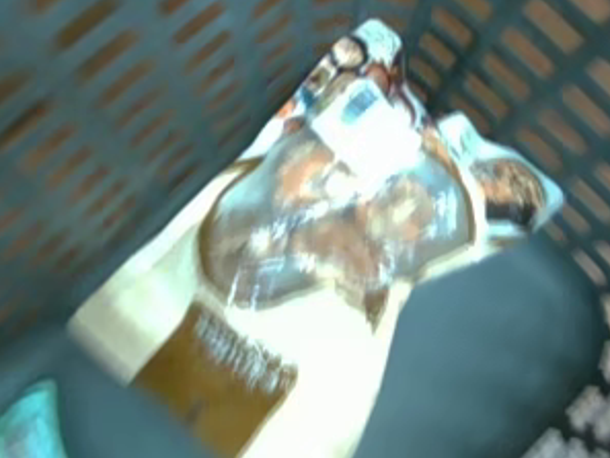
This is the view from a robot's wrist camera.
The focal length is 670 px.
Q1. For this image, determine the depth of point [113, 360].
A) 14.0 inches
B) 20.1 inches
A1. A)

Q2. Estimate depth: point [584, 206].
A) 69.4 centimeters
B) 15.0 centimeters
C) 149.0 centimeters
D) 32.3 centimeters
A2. D)

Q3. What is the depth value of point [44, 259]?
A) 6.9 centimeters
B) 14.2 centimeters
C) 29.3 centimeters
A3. C)

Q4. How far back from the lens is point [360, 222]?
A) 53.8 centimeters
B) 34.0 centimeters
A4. B)

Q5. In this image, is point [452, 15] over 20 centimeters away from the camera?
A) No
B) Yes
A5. B)

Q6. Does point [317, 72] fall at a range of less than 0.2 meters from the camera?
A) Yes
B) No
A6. B)

